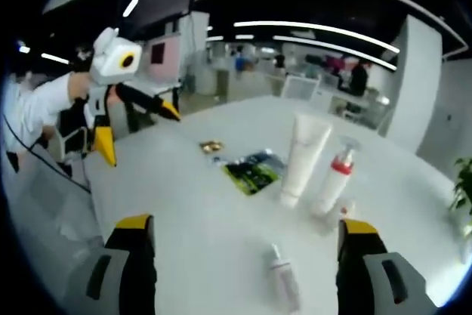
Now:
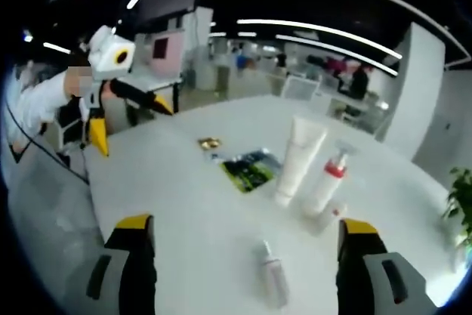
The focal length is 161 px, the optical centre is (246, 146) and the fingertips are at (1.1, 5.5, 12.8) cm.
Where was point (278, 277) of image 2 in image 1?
[288, 282]
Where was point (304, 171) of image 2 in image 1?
[310, 170]
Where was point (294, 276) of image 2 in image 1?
[305, 279]
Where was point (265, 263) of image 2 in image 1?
[274, 267]
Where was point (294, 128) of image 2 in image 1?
[297, 126]
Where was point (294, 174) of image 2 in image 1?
[300, 173]
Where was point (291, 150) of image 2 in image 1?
[295, 149]
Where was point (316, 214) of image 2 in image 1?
[324, 213]
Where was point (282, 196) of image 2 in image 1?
[288, 197]
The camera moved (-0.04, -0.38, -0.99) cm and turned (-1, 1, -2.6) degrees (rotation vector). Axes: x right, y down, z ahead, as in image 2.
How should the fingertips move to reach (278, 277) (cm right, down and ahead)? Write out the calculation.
Match in image 1: (288, 282)
Lens distortion: too large to triangulate
Depth by eye: about 17.3 cm
Right of the camera: about 4.6 cm
Down from the camera: about 19.3 cm
From the fingertips = (right, down, depth) - fingertips = (4.6, 19.3, 17.3) - (1.1, 5.5, 12.8) = (3.5, 13.8, 4.5) cm
Between the fingers? no
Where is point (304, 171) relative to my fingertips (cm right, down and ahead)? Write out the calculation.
Match in image 1: (310, 170)
Lens distortion: small
Corrected for the turn = (310, 170) rotated by (1, -1, 2.6) degrees = (306, 170)
Disparity in x = 306 - 304 = 2 px, too small to triangulate
Depth by eye: about 26.8 cm
Right of the camera: about 10.2 cm
Down from the camera: about 4.5 cm
From the fingertips = (right, down, depth) - fingertips = (10.2, 4.5, 26.8) - (1.1, 5.5, 12.8) = (9.1, -1.0, 14.0) cm
Between the fingers? no
